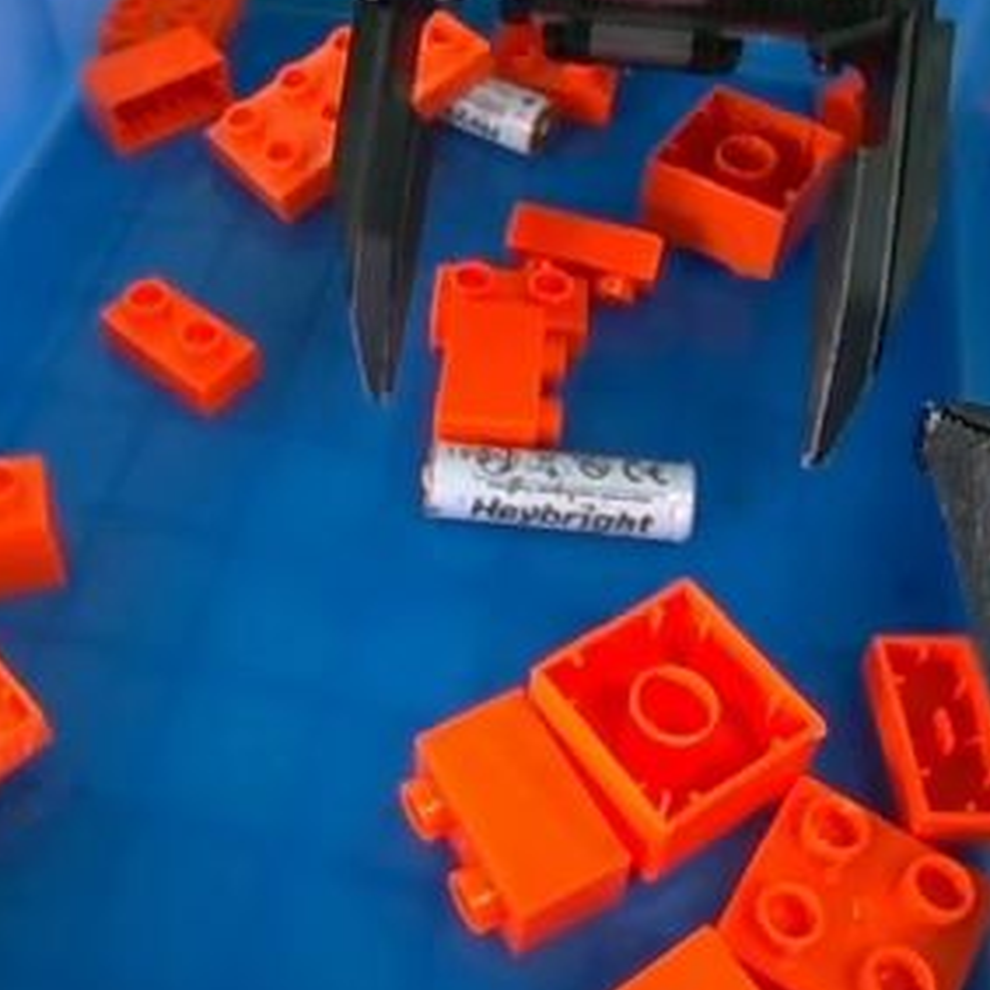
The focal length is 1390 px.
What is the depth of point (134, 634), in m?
0.23
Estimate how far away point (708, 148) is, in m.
0.29
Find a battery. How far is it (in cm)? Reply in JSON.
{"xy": [474, 484], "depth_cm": 23.8}
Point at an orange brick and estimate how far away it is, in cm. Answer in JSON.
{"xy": [498, 788], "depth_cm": 19.5}
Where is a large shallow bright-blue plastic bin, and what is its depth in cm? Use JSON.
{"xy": [187, 949], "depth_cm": 19.7}
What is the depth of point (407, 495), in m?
0.25
